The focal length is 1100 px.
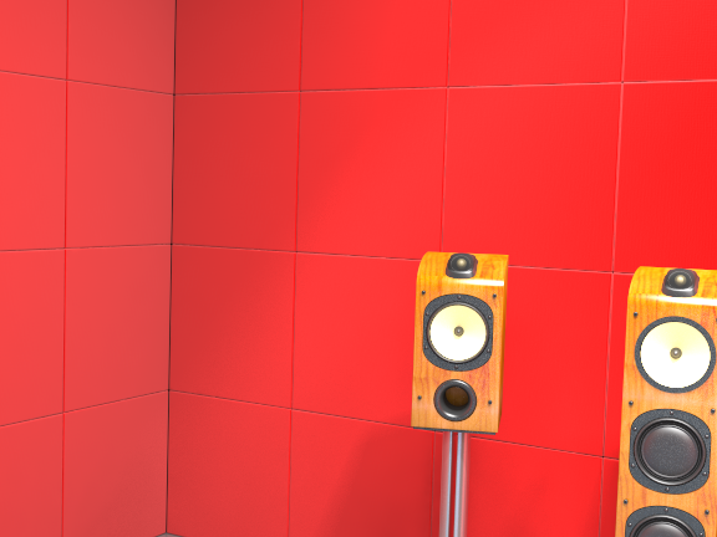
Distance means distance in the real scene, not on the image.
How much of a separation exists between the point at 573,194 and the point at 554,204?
2.3 inches

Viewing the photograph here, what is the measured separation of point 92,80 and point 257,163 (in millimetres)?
570

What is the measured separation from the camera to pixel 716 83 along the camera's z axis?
2.81 meters

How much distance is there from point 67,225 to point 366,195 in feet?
2.95

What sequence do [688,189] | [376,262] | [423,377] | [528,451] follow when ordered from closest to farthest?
[423,377]
[688,189]
[528,451]
[376,262]

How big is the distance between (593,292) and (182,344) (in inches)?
56.1

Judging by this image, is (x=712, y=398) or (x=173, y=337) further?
(x=173, y=337)

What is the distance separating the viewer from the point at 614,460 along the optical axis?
298 cm

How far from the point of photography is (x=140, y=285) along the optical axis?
11.7 ft

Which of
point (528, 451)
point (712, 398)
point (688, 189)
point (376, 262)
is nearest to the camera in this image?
point (712, 398)

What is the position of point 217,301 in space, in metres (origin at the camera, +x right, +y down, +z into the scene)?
(-0.47, 0.11, 3.62)

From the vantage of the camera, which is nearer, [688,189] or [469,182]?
[688,189]

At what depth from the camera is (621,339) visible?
9.71 feet

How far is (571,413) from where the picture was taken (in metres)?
3.03

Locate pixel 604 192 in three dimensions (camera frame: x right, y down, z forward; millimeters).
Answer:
(650, -203, 2964)

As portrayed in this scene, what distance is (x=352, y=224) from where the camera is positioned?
132 inches

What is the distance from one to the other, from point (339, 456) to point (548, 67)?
4.34ft

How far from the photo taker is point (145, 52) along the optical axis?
11.6 feet

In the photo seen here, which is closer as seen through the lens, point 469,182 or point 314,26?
point 469,182

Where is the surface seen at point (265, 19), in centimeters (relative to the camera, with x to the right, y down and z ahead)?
(-29, -78, 347)

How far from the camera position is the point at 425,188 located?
3224 millimetres

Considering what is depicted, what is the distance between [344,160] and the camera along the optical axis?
3353mm

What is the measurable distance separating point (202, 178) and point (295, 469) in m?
1.00
